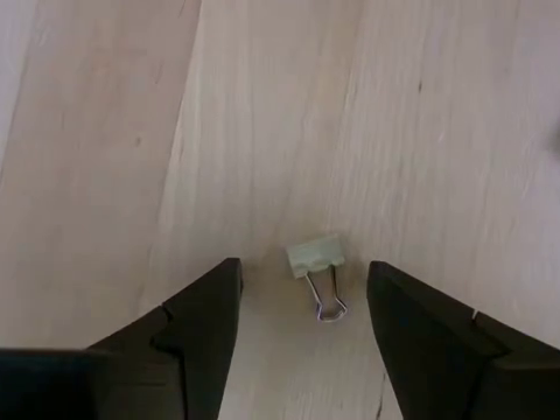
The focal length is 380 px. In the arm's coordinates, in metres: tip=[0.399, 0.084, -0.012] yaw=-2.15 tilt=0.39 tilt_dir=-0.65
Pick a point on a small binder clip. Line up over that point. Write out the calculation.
Small binder clip: at (314, 257)
Where the gripper would land: (297, 279)
Offset right in the image ≈ 0.004 m
Offset up in the image ≈ 0.007 m
Image right, in the arm's axes = (cos(yaw), sin(yaw)) = (cos(-2.15), sin(-2.15)) = (-0.547, -0.837)
Image up, in the arm's axes = (-sin(yaw), cos(yaw)) = (0.837, -0.547)
Move = offset right × image right + offset up × image up = 0.004 × (-0.547, -0.837) + 0.007 × (0.837, -0.547) = (0.004, -0.007) m
Goal = tip + move = (0.399, 0.084) + (0.004, -0.007) = (0.403, 0.077) m
Distance to move = √(0.004² + (-0.007)²) = 0.008 m
Lined up to begin with (within 0.02 m)? 0.008 < 0.02, so yes
